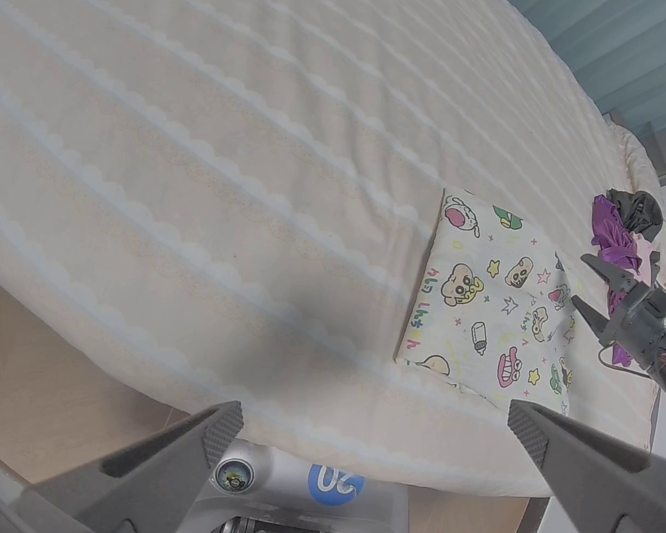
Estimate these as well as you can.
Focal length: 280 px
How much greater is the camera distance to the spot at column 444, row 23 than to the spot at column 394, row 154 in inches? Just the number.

4.8

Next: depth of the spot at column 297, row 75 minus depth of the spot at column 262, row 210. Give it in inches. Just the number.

1.6

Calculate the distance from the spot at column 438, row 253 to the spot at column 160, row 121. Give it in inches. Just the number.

11.4

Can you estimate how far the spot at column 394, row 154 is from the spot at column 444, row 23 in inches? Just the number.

16.0

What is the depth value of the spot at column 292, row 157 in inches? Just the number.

10.3

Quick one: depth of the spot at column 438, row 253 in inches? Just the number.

10.4

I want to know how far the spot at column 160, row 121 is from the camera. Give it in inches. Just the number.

8.7

